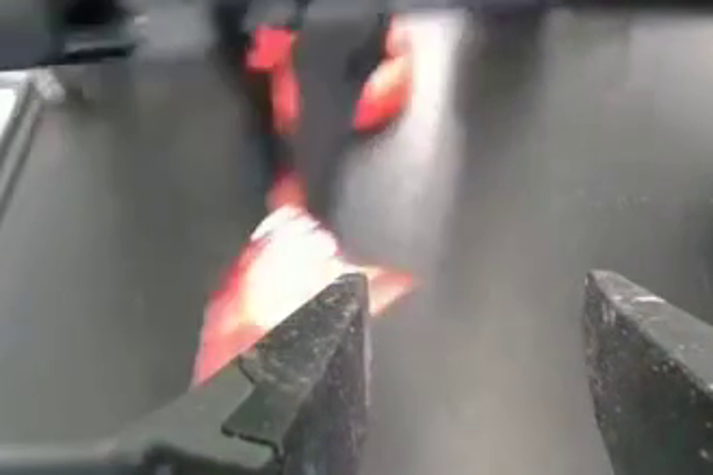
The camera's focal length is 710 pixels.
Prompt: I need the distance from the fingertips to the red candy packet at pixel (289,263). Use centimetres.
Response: 11.7

